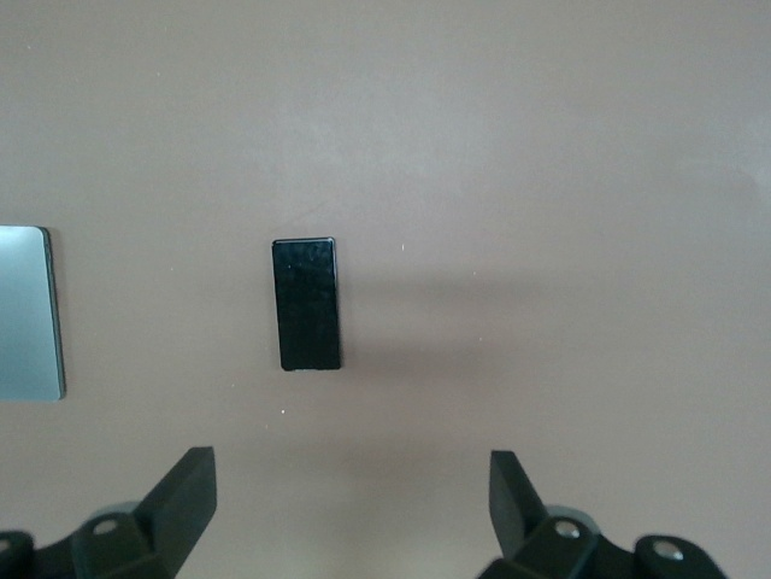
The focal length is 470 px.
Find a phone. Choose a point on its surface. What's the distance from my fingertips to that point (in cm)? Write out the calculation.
Where the fingertips would meet: at (357, 461), depth: about 16.4 cm
Phone: at (304, 262), depth: about 54.2 cm
Forward = object depth - fingertip depth = 54.2 - 16.4 = 37.8 cm
Right of the fingertips: about -8.7 cm
Down from the fingertips: about -9.3 cm
Total distance = sqrt(forward^2 + right^2 + down^2) = sqrt(37.8^2 + (-8.7)^2 + (-9.3)^2) = 39.9 cm
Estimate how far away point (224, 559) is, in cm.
62.0
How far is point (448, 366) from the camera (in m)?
0.575
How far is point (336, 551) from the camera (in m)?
0.619
